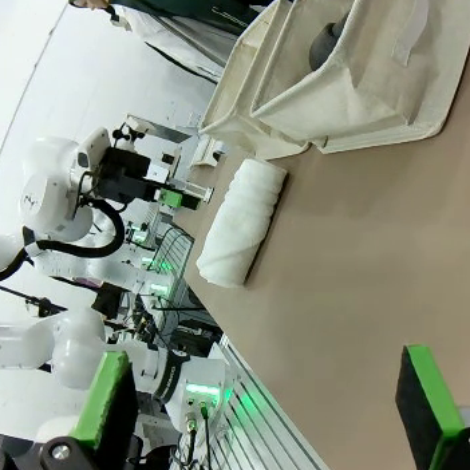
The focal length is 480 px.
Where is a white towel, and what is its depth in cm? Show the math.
Position in the image: (243, 218)
Edge pixels: (214, 283), (268, 163)
Span in pixels = sqrt((268 - 214)**2 + (283 - 163)**2) = 132 px
Actual span ~ 20.7 cm
Distance = focal length * actual span / span in pixels = 480 * 20.7 / 132 = 75.3 cm
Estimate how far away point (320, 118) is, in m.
0.518
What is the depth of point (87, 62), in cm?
425.5
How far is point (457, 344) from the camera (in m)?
0.328
